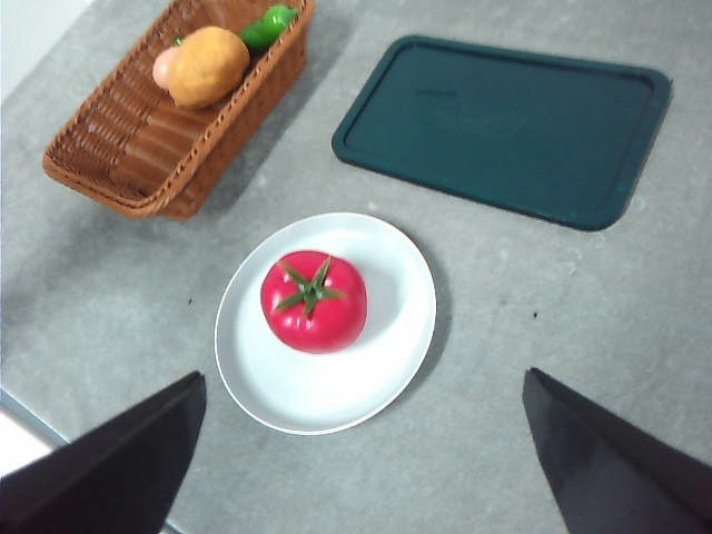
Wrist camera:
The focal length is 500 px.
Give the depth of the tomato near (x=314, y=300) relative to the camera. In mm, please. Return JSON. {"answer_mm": 357}
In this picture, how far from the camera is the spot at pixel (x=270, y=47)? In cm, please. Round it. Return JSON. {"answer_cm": 53}
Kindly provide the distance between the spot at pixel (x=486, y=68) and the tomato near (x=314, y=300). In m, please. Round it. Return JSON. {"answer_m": 0.29}
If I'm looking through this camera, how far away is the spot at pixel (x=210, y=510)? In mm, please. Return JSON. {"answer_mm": 372}
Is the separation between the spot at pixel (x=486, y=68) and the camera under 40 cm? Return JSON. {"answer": false}
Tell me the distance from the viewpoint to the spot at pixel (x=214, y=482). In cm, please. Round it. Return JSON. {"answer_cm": 38}
